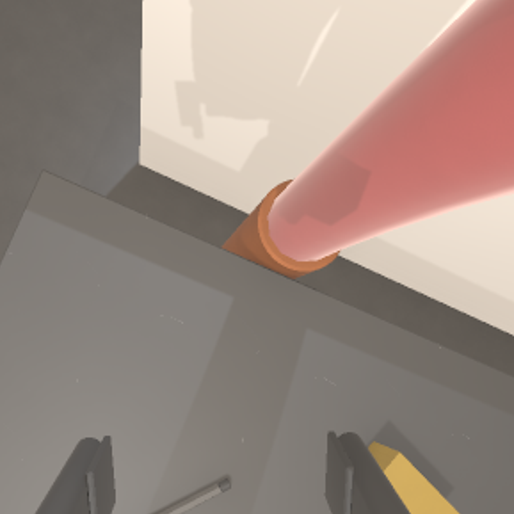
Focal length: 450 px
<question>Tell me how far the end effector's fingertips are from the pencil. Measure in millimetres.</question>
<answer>The distance from the fingertips to the pencil is 303mm.</answer>
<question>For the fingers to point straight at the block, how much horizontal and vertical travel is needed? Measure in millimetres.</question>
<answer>The horizontal and vertical correction to target the block is 185mm right and 180mm down.</answer>
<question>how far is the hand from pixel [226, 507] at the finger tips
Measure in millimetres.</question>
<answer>From the end effector fingertips to pixel [226, 507] it is 320mm.</answer>
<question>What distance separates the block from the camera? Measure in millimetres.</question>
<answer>Seen from the camera, the block lies at a depth of 409mm.</answer>
